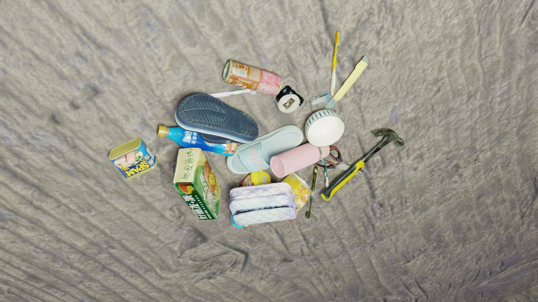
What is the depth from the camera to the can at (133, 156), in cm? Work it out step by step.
Edge pixels: (116, 167), (151, 151)
True size across the view: about 10.8 cm
Apparent size = sqrt((151 - 116)^2 + (167 - 151)^2) = 38 px
Focal length: about 390 px
Distance = focal length * true size / apparent size = 390 * 10.8 / 38 = 110.8 cm
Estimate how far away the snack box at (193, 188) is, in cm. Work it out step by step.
Edge pixels: (179, 148), (215, 219)
True size across the view: about 22.7 cm
Apparent size = sqrt((215 - 179)^2 + (219 - 148)^2) = 80 px
Distance = focal length * true size / apparent size = 390 * 22.7 / 80 = 110.7 cm
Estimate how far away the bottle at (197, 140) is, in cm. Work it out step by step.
Edge pixels: (157, 130), (234, 152)
True size across the view: about 22.1 cm
Apparent size = sqrt((234 - 157)^2 + (152 - 130)^2) = 80 px
Distance = focal length * true size / apparent size = 390 * 22.1 / 80 = 107.7 cm
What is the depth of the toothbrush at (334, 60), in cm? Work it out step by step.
Edge pixels: (339, 30), (330, 97)
True size across the view: about 18.1 cm
Apparent size = sqrt((339 - 330)^2 + (97 - 30)^2) = 68 px
Distance = focal length * true size / apparent size = 390 * 18.1 / 68 = 103.8 cm
